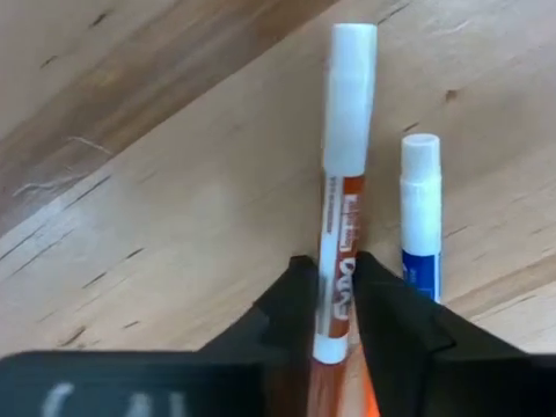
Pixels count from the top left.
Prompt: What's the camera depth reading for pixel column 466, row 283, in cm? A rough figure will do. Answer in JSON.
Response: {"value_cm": 10}

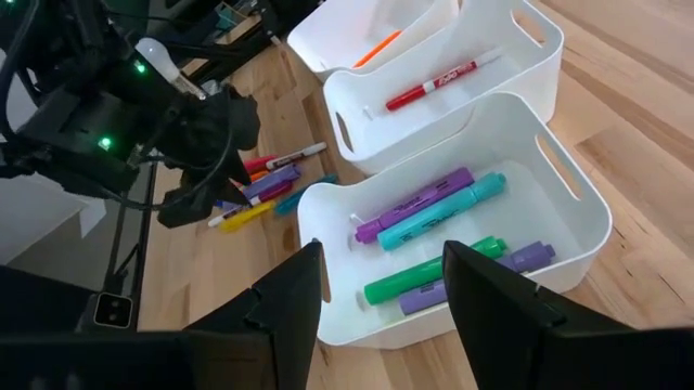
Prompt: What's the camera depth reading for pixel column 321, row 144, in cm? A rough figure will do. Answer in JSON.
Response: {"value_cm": 44}

